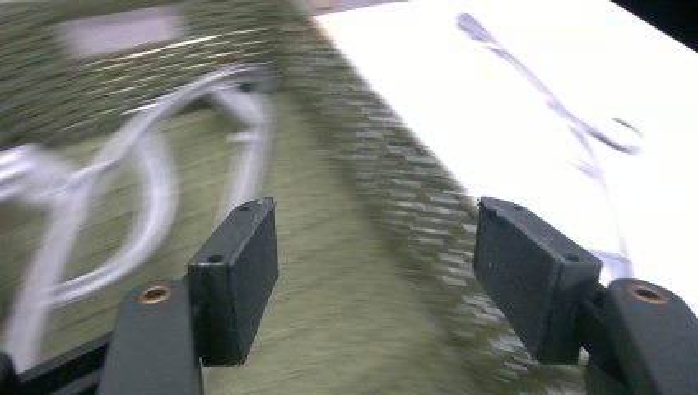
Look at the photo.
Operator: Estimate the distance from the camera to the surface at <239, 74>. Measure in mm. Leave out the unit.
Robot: 360
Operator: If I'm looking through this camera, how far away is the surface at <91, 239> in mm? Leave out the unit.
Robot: 266
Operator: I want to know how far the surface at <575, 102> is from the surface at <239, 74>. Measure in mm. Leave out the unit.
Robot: 395
